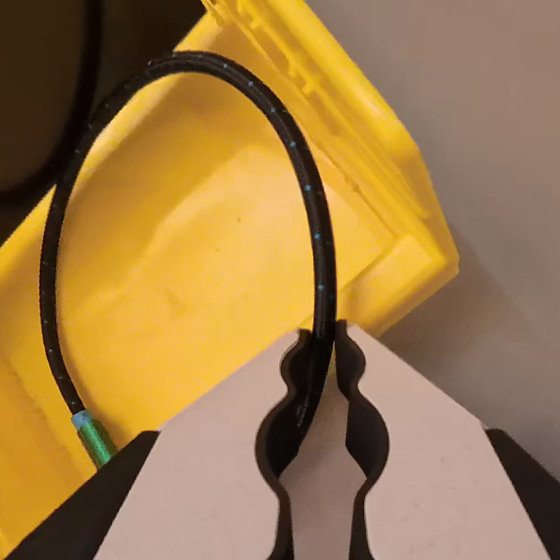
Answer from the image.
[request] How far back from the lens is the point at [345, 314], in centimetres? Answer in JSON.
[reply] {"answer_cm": 16.2}
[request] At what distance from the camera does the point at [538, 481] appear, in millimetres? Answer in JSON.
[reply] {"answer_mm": 75}
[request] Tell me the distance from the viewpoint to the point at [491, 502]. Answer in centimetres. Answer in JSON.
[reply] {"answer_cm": 7.2}
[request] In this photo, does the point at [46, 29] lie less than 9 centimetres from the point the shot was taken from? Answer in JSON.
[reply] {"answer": false}
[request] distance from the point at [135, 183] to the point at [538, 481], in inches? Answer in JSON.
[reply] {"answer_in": 8.4}
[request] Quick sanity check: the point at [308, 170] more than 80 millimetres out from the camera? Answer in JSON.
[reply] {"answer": true}
